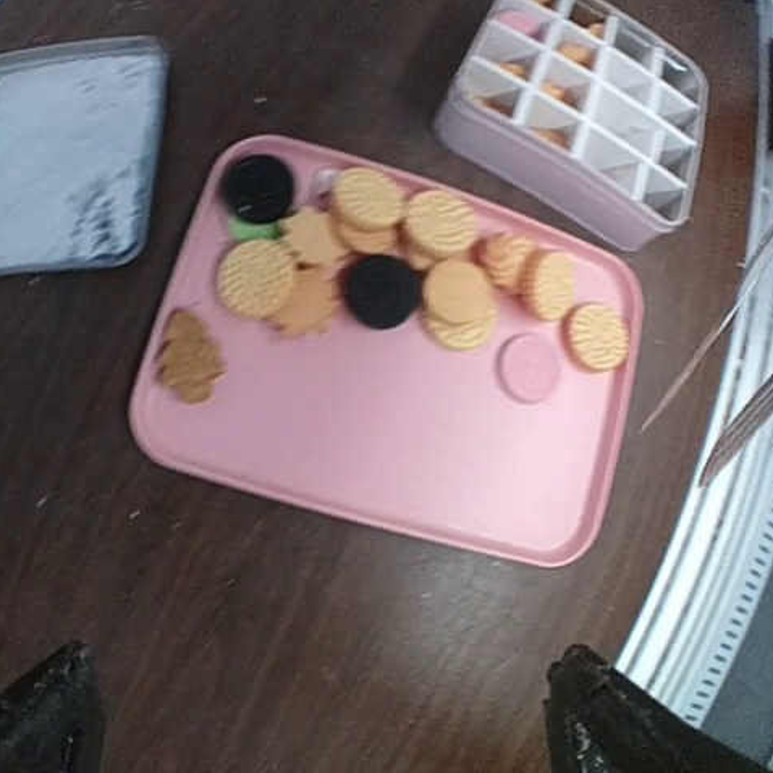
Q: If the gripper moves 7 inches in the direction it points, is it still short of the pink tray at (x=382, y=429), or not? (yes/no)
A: Yes
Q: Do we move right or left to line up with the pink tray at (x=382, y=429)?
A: Right
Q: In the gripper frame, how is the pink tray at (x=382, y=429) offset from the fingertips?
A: Right: 1.4 inches, down: 2.5 inches and forward: 9.0 inches
